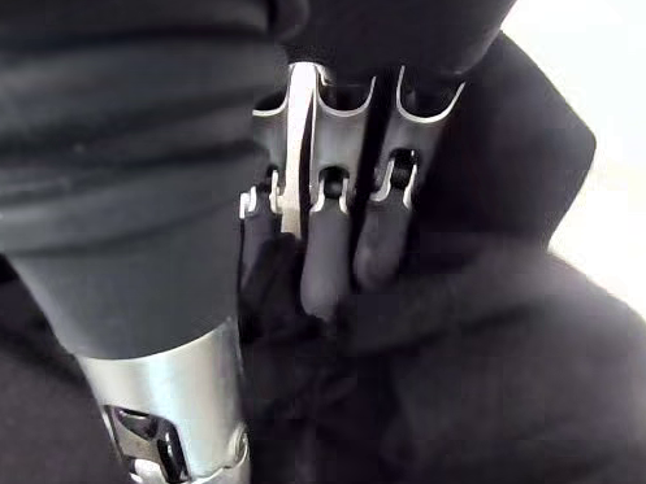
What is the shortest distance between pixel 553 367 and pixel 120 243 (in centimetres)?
9.8

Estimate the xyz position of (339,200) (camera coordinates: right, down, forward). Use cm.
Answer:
(0.4, -1.1, 10.9)

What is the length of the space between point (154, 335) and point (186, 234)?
0.017 metres

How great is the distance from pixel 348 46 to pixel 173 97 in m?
0.039

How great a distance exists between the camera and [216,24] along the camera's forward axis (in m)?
0.044

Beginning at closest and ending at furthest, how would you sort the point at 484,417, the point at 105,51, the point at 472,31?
the point at 105,51
the point at 472,31
the point at 484,417

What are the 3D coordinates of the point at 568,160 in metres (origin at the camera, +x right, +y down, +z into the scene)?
(0.058, -0.019, 0.101)

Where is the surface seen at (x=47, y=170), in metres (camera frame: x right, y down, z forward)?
(-0.032, -0.008, 0.044)

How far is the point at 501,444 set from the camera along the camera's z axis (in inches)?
3.65

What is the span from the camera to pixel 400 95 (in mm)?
93

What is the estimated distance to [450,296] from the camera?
0.100m

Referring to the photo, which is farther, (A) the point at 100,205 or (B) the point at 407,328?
(B) the point at 407,328

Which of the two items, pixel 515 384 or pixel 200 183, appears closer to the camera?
pixel 200 183

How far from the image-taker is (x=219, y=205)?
2.13 inches

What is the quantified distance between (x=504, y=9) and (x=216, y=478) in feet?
0.307

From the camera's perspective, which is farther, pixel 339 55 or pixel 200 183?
pixel 339 55

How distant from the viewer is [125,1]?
0.125 ft

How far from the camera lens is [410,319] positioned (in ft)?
0.330

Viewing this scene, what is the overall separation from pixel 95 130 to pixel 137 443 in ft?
0.163

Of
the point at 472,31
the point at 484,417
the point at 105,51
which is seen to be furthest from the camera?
the point at 484,417

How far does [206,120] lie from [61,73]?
0.052 ft

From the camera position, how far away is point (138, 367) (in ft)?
0.189

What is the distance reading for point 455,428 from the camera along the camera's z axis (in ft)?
0.305
